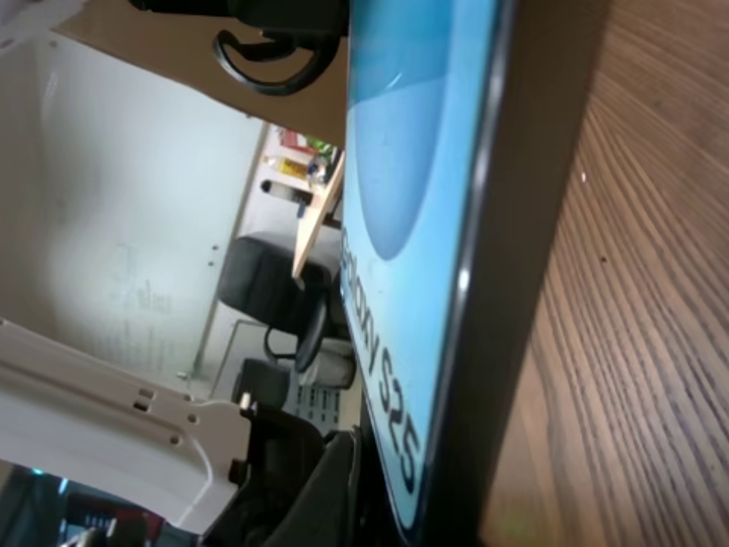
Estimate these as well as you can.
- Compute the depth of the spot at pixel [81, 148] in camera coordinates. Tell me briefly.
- The camera is separated from the spot at pixel [81, 148] by 254.9cm.
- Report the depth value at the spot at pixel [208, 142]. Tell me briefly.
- Looking through the camera, the spot at pixel [208, 142] is about 249.0cm away.
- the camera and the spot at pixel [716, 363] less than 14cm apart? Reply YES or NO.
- NO.
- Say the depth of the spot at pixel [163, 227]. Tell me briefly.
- Measured from the camera, the spot at pixel [163, 227] is 275.9cm away.
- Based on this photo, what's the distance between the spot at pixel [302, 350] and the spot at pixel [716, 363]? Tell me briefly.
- As the crow flies, the spot at pixel [302, 350] to the spot at pixel [716, 363] is 263.7cm.
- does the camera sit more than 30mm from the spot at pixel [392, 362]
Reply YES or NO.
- YES.
